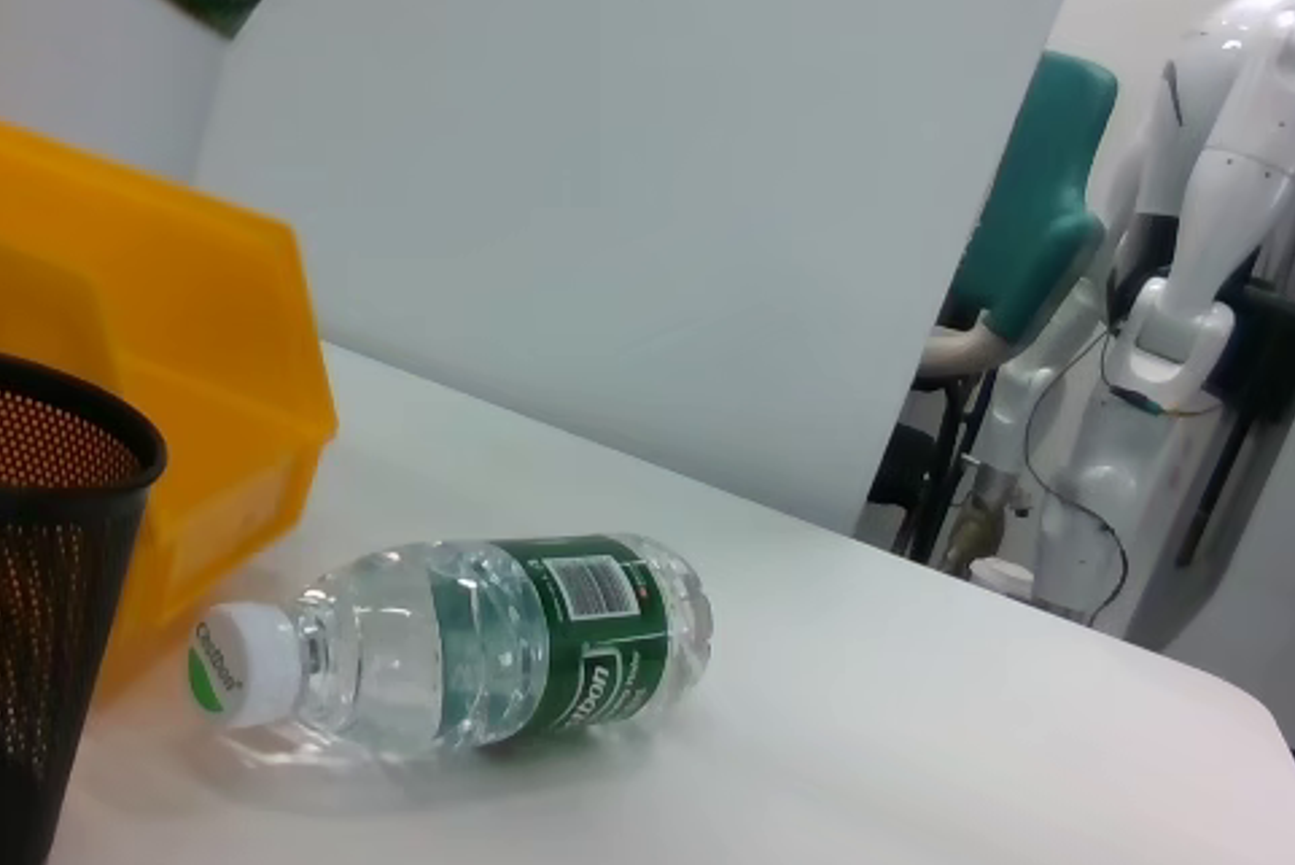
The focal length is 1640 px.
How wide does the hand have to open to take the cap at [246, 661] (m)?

0.030 metres

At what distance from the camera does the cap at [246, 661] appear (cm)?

42.3 centimetres

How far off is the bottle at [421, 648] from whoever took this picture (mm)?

452 millimetres

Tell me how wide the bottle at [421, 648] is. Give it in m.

0.060 metres

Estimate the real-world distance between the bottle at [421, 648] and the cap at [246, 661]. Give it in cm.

5.4 centimetres

